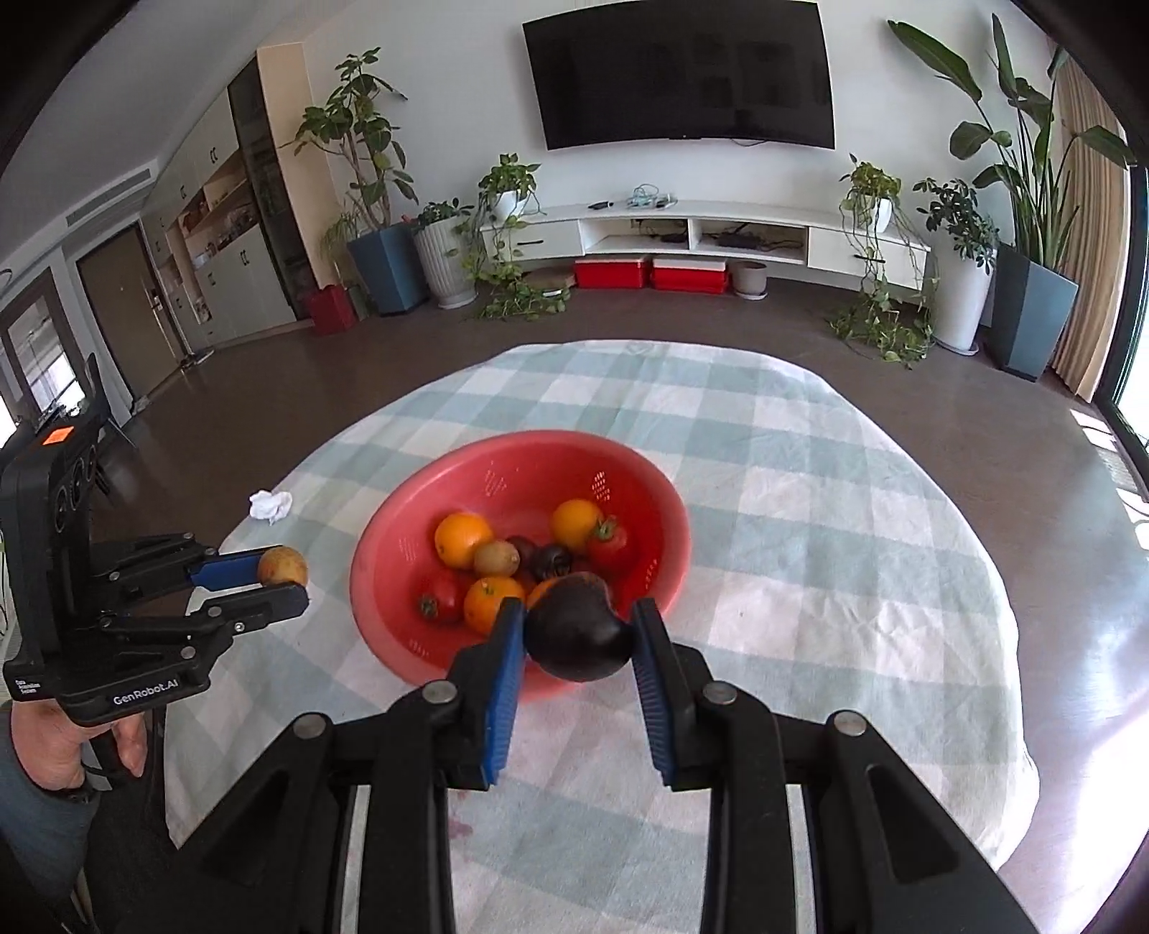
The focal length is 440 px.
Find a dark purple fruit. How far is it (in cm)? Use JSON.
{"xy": [579, 636], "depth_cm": 11.1}
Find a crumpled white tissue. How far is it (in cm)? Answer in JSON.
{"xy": [271, 505], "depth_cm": 36.6}
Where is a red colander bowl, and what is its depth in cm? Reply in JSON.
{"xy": [403, 618], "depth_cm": 23.7}
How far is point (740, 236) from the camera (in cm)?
165.2
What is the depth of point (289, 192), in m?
1.922
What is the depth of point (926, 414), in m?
1.069
